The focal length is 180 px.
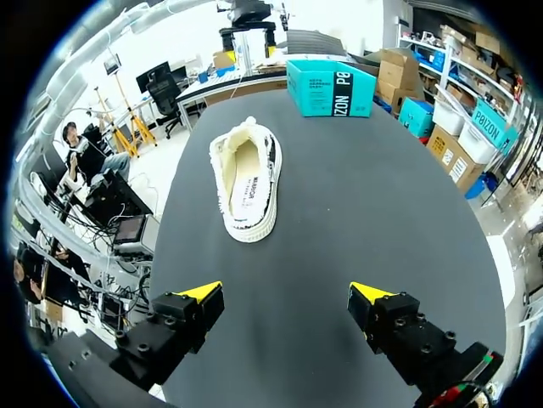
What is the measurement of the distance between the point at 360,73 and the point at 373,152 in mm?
324

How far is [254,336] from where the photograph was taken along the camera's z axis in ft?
0.601

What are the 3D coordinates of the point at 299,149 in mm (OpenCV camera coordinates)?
(36, -149, 376)

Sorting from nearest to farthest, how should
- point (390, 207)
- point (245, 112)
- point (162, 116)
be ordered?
point (390, 207), point (245, 112), point (162, 116)

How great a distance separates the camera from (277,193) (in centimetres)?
30.6

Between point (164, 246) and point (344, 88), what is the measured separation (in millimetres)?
578

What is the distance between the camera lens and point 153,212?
136.2 centimetres

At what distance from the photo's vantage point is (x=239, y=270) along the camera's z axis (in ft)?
0.768

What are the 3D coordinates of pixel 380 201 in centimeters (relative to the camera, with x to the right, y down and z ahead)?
(17.3, -2.7, 28.3)

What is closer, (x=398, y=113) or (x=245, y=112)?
(x=245, y=112)

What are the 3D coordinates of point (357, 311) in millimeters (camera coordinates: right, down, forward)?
(46, 58, 92)

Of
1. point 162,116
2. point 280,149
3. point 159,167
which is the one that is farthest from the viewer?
point 162,116

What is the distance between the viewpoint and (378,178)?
1.025 feet

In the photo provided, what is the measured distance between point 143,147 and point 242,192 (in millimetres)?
3307

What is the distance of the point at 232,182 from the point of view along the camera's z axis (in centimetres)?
28.5

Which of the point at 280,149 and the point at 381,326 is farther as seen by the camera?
the point at 280,149

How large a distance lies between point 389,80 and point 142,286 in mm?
2883

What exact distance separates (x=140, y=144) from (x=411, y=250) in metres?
3.900

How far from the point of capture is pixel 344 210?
0.277 metres

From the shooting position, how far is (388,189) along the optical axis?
29.7 cm

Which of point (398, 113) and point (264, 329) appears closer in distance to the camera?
point (264, 329)

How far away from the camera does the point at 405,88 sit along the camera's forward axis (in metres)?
1.242

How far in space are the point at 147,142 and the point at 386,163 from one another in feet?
11.477
